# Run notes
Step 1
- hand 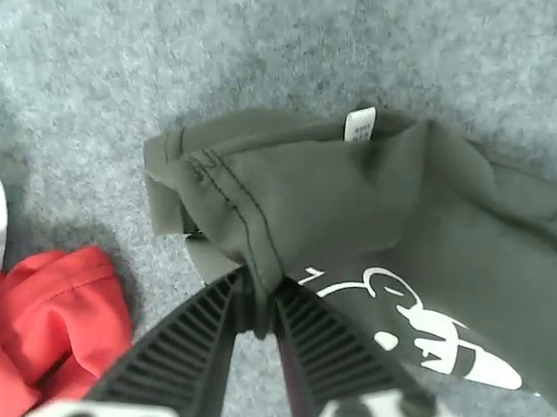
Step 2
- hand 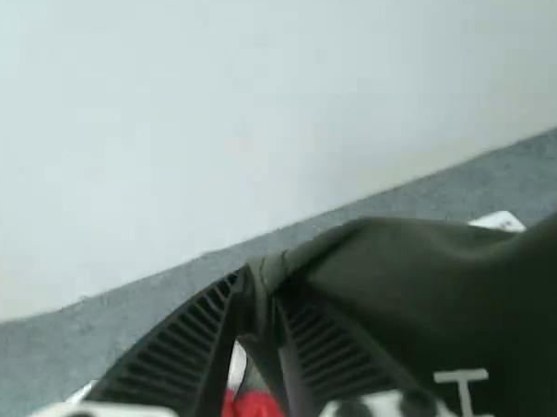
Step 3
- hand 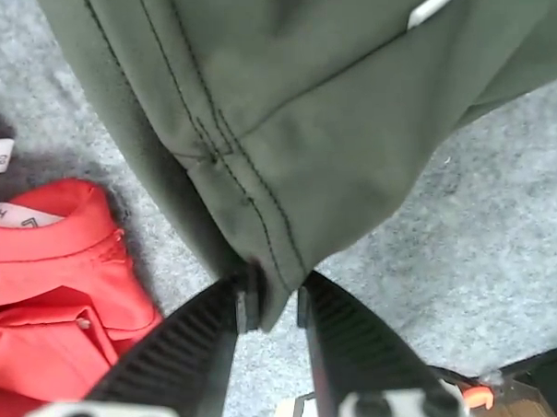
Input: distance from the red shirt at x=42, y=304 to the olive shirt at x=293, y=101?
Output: Approximately 13.3 cm
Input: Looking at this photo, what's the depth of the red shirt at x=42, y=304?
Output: Approximately 17.4 cm
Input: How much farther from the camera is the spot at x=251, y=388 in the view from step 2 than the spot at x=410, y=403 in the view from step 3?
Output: 35.1 cm
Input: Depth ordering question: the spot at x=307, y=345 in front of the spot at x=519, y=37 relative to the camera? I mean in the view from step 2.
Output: Yes
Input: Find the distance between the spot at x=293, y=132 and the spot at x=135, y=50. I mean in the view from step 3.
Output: Approximately 5.3 cm
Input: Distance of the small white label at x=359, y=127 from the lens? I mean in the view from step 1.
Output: Approximately 17.4 cm
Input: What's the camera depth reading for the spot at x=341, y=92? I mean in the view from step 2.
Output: Approximately 48.1 cm
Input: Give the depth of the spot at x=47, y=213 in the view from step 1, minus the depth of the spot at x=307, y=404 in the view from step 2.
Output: 13.0 cm
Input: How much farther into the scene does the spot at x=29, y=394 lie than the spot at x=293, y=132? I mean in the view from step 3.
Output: Approximately 5.8 cm
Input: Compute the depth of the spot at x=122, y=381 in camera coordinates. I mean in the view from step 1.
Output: Approximately 8.3 cm
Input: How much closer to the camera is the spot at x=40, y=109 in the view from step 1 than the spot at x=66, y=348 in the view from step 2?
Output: 33.1 cm
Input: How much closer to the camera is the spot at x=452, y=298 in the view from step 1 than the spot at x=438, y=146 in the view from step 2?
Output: 37.0 cm
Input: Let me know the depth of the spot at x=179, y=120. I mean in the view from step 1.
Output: Approximately 20.5 cm
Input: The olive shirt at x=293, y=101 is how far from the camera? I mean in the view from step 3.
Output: Approximately 13.6 cm
